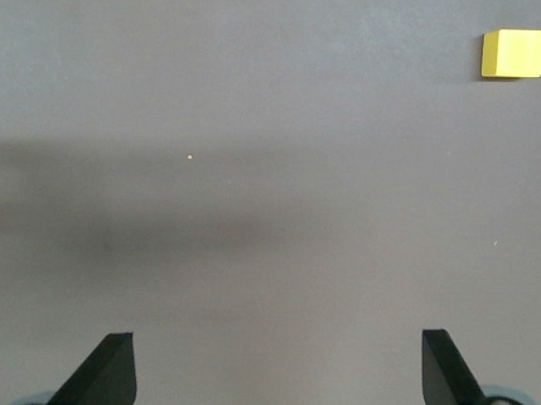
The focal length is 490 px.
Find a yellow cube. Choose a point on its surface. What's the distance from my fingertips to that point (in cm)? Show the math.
Where the fingertips would meet: pixel (278, 339), depth ~ 16.4 cm
Yellow cube: pixel (513, 52), depth ~ 52.2 cm
Ahead = object depth - fingertip depth = 52.2 - 16.4 = 35.8 cm
Right of the fingertips ~ 22.9 cm
Down from the fingertips ~ -17.8 cm
Distance = sqrt(ahead**2 + right**2 + down**2) = sqrt(35.8**2 + 22.9**2 + (-17.8)**2) = 46.1 cm
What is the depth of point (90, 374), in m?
0.12
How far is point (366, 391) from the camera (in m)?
0.64
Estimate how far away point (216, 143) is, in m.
0.59
